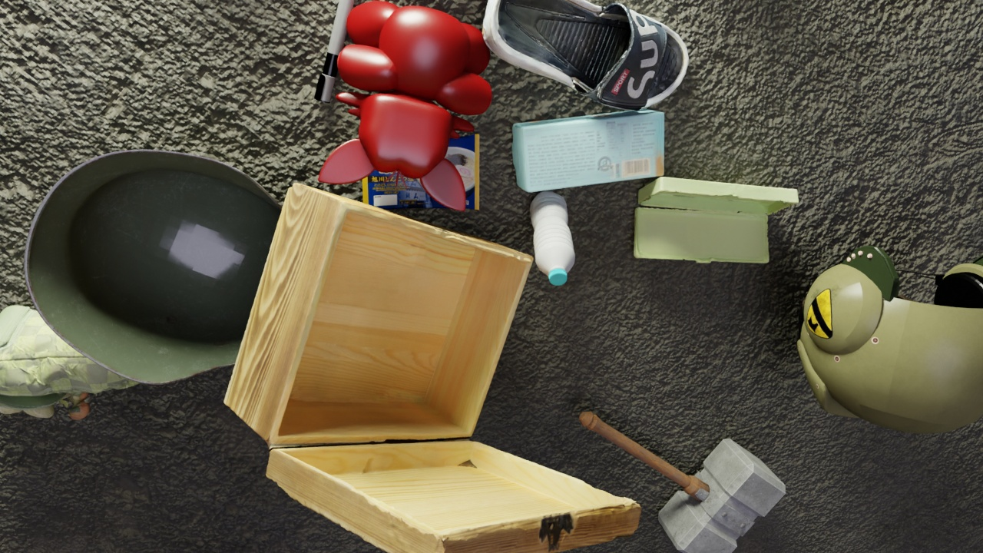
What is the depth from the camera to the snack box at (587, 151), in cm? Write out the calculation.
Edges: (513, 158), (664, 142)
True size parallel to the image plane ≈ 17.8 cm
Size in pixels = √((664 − 513)² + (158 − 142)²) = 152 px
Focal length ≈ 700 px
Depth = focal length × true size / size in pixels = 700 × 17.8 / 152 = 82.0 cm
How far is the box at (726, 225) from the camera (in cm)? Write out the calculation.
Edges: (638, 191), (798, 201)
True size parallel to the image plane ≈ 19.8 cm
Size in pixels = √((798 − 638)² + (201 − 191)²) = 160 px
Depth = focal length × true size / size in pixels = 700 × 19.8 / 160 = 86.6 cm
